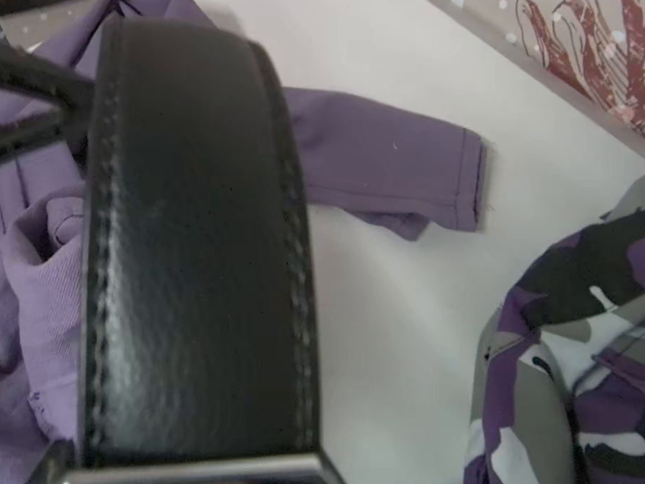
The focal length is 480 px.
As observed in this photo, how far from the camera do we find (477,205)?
0.435 meters

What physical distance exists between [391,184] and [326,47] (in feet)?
0.591

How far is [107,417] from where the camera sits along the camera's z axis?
0.204 ft

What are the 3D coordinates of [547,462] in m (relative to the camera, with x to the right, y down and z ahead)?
(0.112, 0.108, 0.316)

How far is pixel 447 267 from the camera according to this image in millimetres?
422

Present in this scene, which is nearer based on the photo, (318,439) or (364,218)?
(318,439)

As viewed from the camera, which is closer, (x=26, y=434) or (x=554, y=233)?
(x=26, y=434)

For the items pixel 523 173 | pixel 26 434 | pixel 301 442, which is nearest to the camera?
pixel 301 442

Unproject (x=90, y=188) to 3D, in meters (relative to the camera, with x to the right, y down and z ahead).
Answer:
(-0.034, -0.007, 0.066)

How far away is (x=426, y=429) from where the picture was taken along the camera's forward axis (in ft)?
1.204

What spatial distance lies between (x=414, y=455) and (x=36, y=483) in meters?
0.317

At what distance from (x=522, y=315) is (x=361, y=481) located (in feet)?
0.463

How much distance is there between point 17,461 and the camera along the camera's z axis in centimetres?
28.3

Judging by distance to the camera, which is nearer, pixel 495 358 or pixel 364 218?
pixel 495 358

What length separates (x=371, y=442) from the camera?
358 millimetres

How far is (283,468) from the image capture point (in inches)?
2.72

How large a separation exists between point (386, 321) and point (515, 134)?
212 millimetres

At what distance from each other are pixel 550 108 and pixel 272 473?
0.507 m

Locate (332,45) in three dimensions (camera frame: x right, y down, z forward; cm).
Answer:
(0.9, -19.9, 52.8)

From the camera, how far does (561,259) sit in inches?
13.92

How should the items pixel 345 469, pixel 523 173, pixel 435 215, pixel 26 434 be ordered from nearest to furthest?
pixel 26 434 → pixel 345 469 → pixel 435 215 → pixel 523 173

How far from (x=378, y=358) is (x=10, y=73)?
0.319 meters

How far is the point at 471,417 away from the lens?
37.4cm
